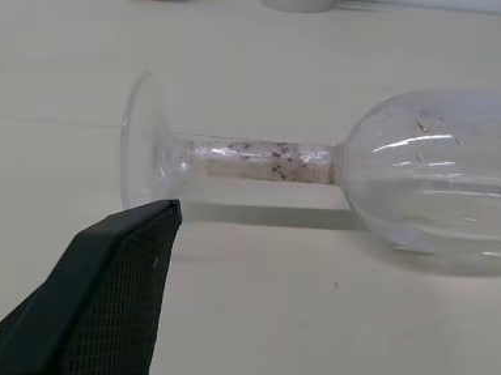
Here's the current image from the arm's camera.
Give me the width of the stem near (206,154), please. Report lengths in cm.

about 1.7 centimeters

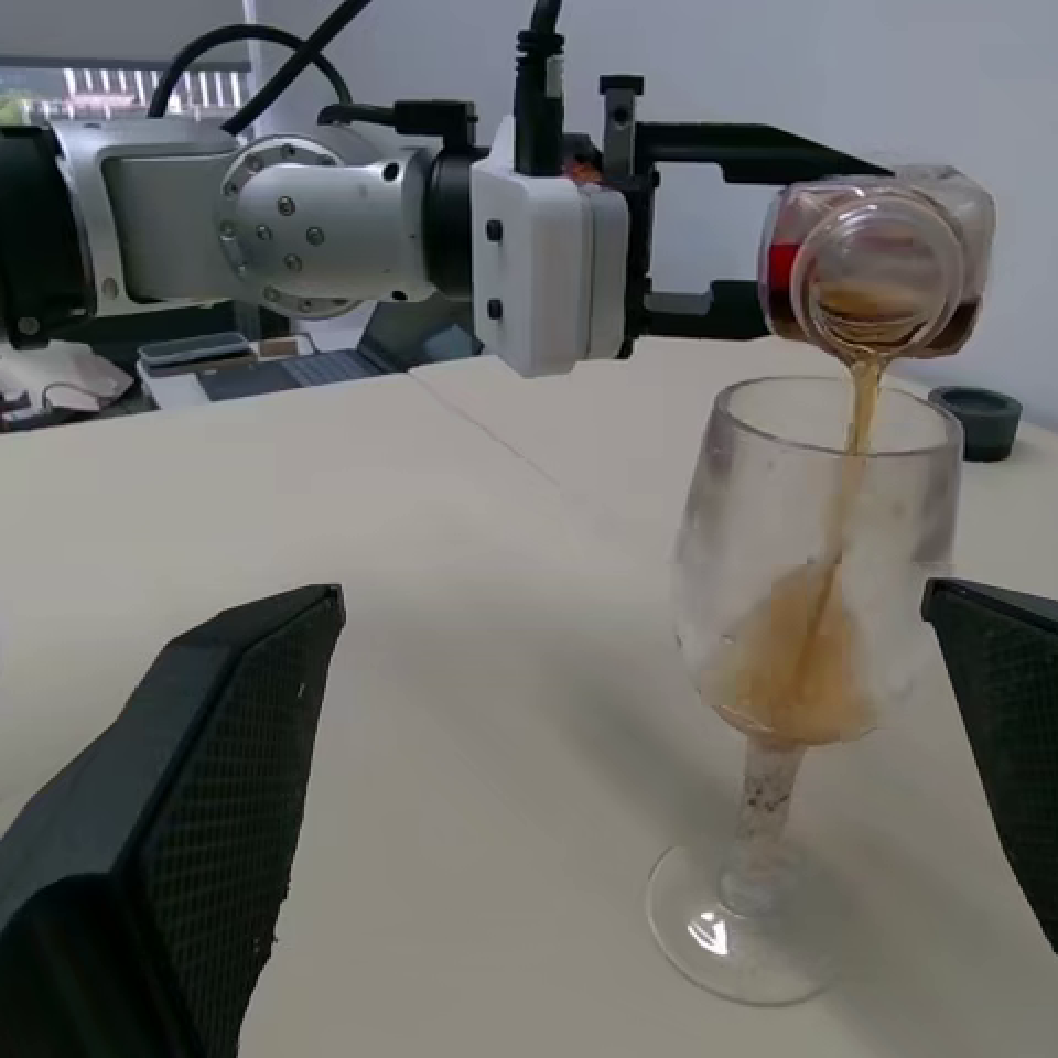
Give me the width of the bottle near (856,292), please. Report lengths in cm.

about 5.0 centimeters

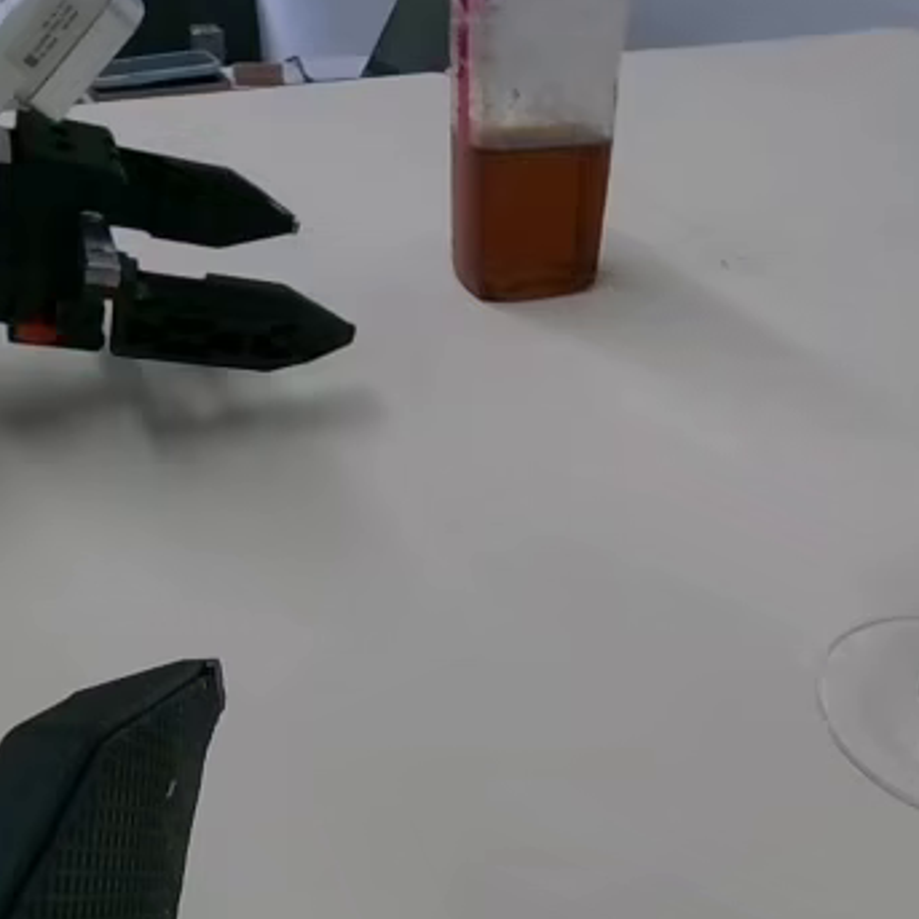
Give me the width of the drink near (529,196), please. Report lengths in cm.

about 6.0 centimeters

